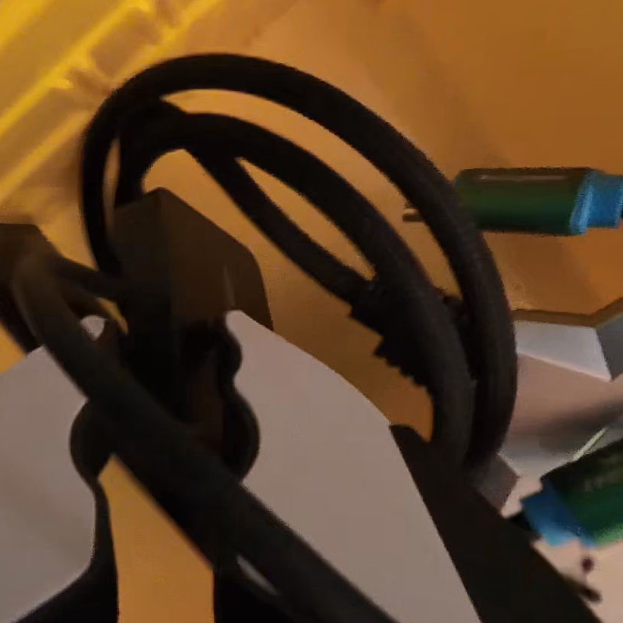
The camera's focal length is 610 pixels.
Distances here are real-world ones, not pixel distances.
The distance separating pixel 454,556 and pixel 523,145 is roughly 15.6 centimeters.
Relative to the camera, pixel 158,530 sits at a depth of 22.0 centimeters.
The distance separating pixel 546,45 and pixel 258,375 is roughly 11.5 centimeters.
The distance between the lens and pixel 258,375 is 10.8 centimeters.
The camera depth at pixel 454,556 is 7.8 centimeters.
Pixel 546,45 appears at a camera distance of 17.0 centimeters.
The distance from the camera to pixel 523,145 is 20.7 centimeters.
